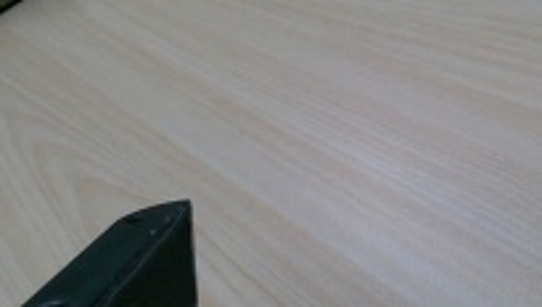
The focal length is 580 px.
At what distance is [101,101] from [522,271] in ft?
0.682

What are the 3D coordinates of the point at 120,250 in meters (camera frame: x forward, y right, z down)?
(0.082, -0.021, 0.014)

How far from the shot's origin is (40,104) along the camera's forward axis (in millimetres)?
301

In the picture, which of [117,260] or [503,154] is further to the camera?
[503,154]

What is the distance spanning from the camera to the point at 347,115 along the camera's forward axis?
217 mm

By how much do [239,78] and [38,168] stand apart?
0.096 metres

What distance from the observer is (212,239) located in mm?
200

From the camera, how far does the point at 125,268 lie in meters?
0.077

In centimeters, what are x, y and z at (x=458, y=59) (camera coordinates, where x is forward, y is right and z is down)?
(21.5, 7.2, -3.6)

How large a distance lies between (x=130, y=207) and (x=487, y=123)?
5.33 inches

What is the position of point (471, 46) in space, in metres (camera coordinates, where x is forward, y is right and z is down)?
(0.218, 0.078, -0.042)

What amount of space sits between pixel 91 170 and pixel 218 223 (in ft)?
0.244

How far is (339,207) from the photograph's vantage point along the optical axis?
0.188m

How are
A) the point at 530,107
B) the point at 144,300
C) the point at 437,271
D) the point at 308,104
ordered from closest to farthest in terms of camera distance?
the point at 144,300
the point at 437,271
the point at 530,107
the point at 308,104

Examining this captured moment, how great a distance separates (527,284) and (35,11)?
13.37 inches

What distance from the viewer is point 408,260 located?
0.542 feet

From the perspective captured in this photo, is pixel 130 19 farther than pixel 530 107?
Yes

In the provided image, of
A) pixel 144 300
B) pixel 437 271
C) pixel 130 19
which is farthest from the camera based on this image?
pixel 130 19

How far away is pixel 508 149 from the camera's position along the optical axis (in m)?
0.178

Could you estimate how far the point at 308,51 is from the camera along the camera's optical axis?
253mm

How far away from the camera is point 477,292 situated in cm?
15.0

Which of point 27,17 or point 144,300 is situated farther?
point 27,17
